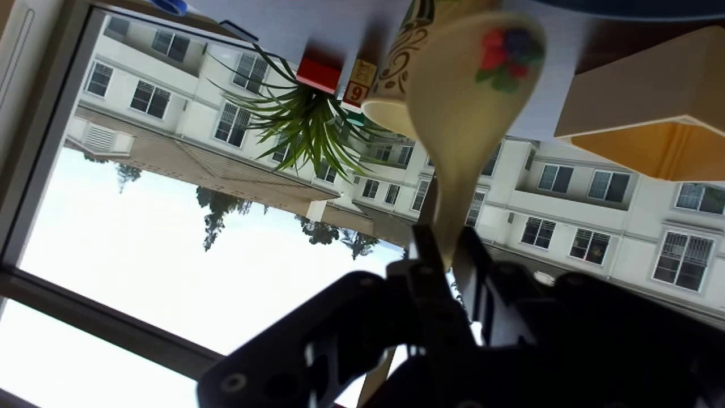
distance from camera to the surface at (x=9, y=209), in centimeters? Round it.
136 cm

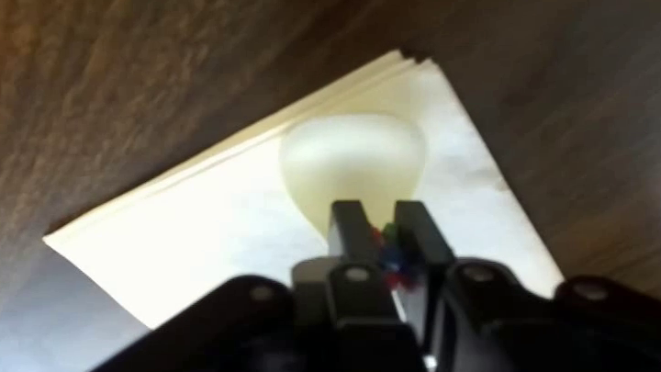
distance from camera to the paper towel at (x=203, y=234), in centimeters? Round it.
20 cm

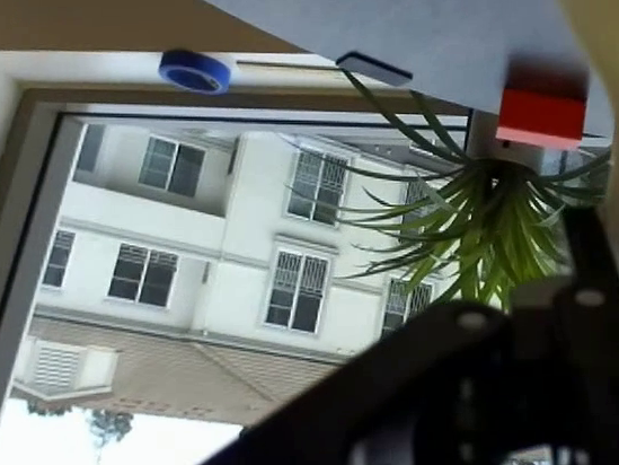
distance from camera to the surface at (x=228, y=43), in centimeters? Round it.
116 cm

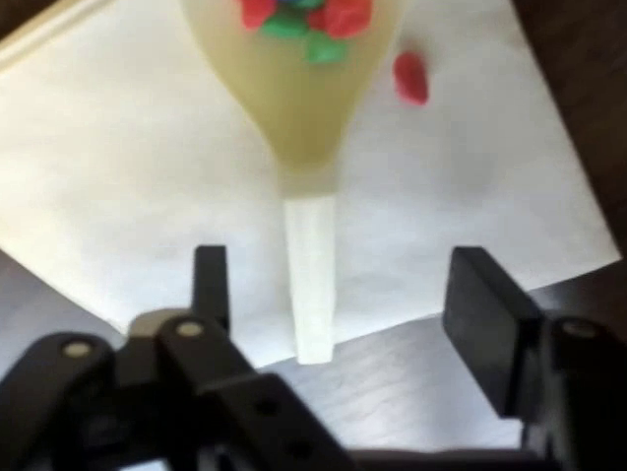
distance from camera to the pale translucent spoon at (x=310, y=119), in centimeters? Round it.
14 cm

